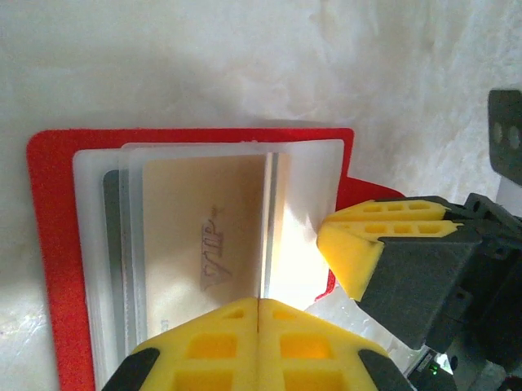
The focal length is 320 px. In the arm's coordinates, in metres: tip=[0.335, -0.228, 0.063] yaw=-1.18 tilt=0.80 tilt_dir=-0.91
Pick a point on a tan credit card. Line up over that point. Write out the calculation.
Tan credit card: pixel (201, 201)
Going straight down, the gripper lands at: (193, 275)
Offset right in the picture ≈ 0.005 m
Offset up in the picture ≈ 0.027 m
Picture right, in the arm's axes = (cos(yaw), sin(yaw)) = (cos(-1.18), sin(-1.18)) = (0.381, -0.925)
Picture up, in the arm's axes = (-sin(yaw), cos(yaw)) = (0.925, 0.381)
Move = offset right × picture right + offset up × picture up = 0.005 × (0.381, -0.925) + 0.027 × (0.925, 0.381) = (0.027, 0.006) m
New position = tip + move = (0.335, -0.228) + (0.027, 0.006) = (0.362, -0.222) m
Distance to move = √(0.027² + 0.006²) = 0.028 m
Lined up before moving (within 0.02 m)? 0.028 ≥ 0.02, so no
